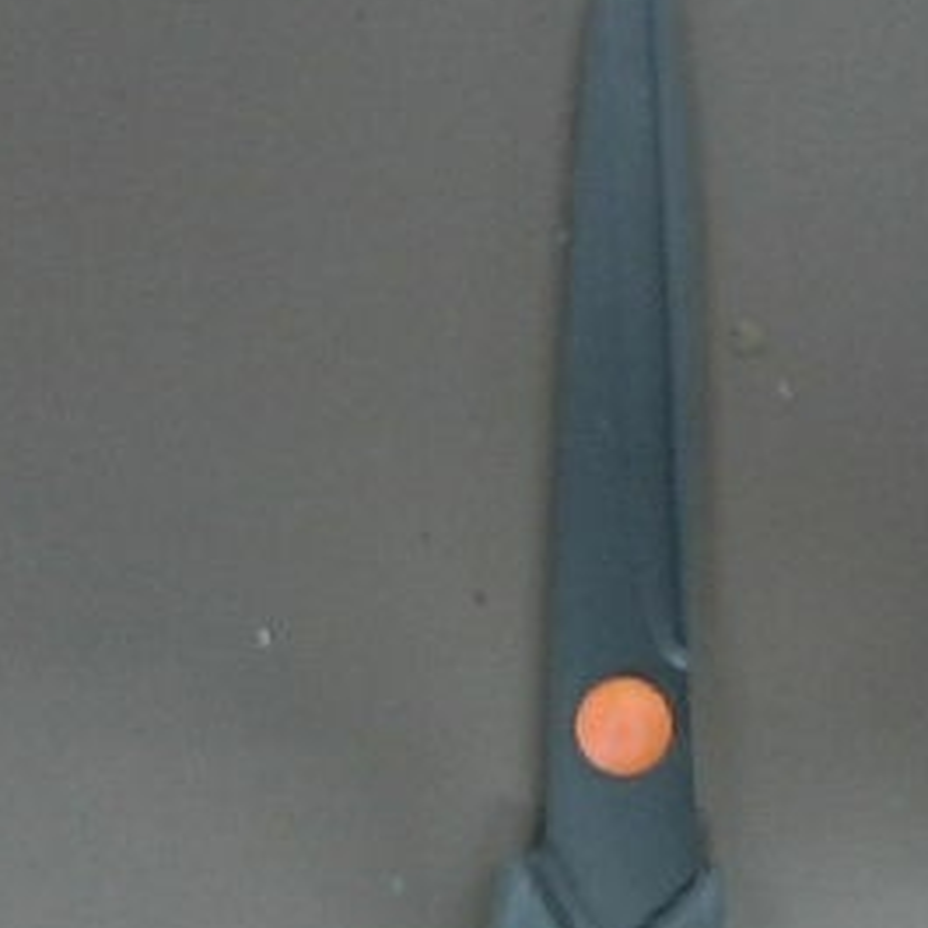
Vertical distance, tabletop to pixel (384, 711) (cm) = 0
